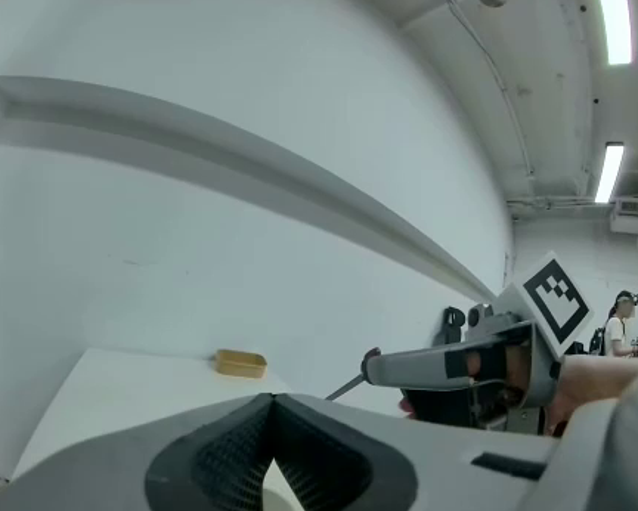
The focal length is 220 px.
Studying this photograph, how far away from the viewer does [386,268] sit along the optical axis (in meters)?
1.264

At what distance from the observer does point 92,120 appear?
430 mm

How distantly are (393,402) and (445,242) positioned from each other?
1204mm

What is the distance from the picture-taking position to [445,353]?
141 millimetres

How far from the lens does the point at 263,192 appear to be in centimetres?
80.6

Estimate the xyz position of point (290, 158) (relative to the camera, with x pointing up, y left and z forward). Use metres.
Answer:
(0.333, 0.089, 0.744)

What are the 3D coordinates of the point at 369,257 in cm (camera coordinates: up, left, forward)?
(-0.9, -26.3, 117.2)

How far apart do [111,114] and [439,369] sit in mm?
945

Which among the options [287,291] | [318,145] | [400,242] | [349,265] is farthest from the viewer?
[400,242]

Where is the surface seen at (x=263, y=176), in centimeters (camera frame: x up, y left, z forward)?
(30.1, 19.8, 80.8)

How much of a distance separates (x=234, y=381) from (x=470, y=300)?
103.44 inches

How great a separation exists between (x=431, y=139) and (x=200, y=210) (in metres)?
1.490

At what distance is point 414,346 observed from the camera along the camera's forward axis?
1.530m

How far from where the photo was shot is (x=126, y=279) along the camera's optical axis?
0.507 metres

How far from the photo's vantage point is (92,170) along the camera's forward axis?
44.4 cm

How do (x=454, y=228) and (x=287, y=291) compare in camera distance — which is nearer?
(x=287, y=291)

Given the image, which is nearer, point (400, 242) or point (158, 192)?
point (158, 192)

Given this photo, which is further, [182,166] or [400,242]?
[400,242]

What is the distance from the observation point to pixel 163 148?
58.2 cm

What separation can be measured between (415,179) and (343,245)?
57.8 cm

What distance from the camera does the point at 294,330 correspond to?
883 mm

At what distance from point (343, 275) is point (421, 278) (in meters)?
0.774

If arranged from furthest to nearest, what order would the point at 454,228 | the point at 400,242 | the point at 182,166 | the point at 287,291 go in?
the point at 454,228, the point at 400,242, the point at 287,291, the point at 182,166
